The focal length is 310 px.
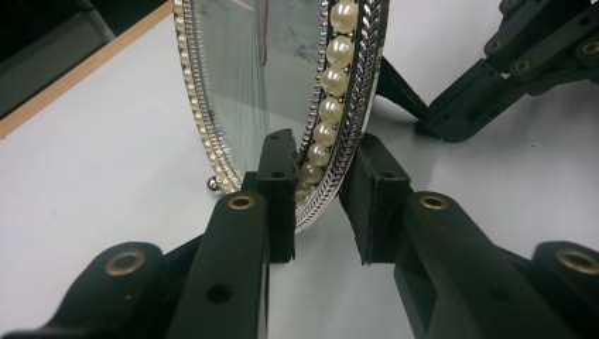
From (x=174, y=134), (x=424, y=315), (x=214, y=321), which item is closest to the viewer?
(x=214, y=321)

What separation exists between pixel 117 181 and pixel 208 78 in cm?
10.8

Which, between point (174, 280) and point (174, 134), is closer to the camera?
point (174, 280)

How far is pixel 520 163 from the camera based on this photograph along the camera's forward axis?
0.157 meters

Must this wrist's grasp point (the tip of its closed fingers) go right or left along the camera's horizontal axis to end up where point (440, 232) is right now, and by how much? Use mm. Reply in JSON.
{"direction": "right", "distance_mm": 25}

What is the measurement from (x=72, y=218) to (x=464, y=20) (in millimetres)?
328

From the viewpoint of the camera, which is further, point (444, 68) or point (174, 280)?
point (444, 68)

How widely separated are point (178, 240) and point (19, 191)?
15.9 cm

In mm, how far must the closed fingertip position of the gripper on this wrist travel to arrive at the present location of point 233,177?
78

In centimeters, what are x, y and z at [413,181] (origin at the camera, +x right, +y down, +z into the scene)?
(6.1, 0.6, 16.3)

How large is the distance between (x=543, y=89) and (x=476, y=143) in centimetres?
4.1

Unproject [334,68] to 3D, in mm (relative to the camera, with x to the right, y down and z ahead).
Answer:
(9, -27, 83)

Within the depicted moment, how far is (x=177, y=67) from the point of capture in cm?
30.2

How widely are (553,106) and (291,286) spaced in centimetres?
17.8

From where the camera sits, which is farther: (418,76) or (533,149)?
(418,76)

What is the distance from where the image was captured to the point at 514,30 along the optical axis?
143mm

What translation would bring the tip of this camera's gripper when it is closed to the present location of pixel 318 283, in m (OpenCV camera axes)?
(0.004, 0.057, 0.033)

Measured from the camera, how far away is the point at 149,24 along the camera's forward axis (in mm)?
422

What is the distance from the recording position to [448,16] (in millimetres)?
258

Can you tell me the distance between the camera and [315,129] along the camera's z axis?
3.64 inches

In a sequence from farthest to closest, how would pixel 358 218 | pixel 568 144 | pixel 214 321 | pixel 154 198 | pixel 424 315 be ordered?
pixel 154 198, pixel 568 144, pixel 358 218, pixel 424 315, pixel 214 321

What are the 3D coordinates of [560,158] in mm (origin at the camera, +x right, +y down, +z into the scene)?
(131, -5, 153)

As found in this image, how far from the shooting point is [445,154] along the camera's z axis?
170mm

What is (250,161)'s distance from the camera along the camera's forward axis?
0.168 meters

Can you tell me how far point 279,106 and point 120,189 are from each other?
139 mm

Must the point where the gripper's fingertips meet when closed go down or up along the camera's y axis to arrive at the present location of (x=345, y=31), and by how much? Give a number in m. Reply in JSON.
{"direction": "up", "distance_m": 0.031}

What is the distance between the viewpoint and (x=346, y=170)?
9.5 cm
